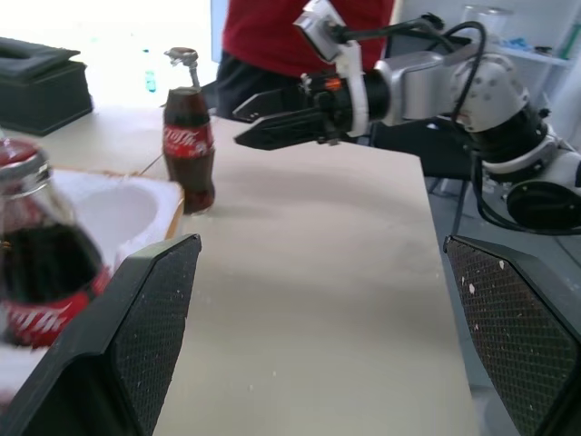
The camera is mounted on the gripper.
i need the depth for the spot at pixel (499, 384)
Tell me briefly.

Relative to the camera, the spot at pixel (499, 384) sits at a depth of 7.6 centimetres.

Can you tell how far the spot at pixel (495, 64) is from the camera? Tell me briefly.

The spot at pixel (495, 64) sits 30.5 centimetres from the camera.

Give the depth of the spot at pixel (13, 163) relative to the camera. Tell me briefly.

The distance between the lens and the spot at pixel (13, 163) is 15.2 centimetres.

